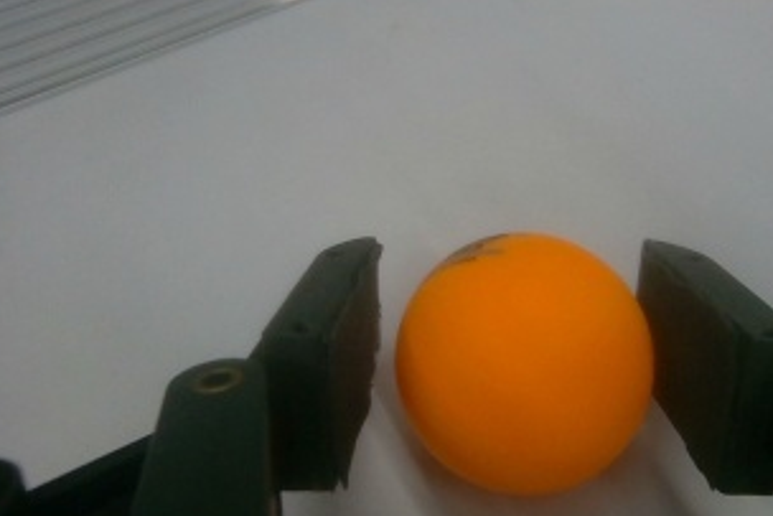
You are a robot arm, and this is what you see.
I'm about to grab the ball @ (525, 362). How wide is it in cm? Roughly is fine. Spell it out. Three centimetres
